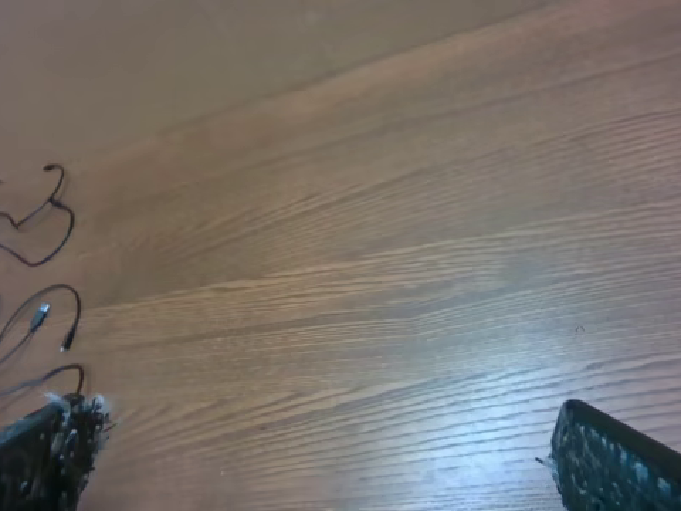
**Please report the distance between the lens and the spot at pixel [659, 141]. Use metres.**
About 0.523 m

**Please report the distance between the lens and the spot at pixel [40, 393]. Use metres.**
About 0.668 m

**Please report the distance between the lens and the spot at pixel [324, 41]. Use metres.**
About 0.745 m

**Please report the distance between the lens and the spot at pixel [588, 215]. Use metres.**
About 0.511 m

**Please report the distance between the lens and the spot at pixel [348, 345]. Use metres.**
About 0.536 m

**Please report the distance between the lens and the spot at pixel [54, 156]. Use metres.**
About 0.963 m

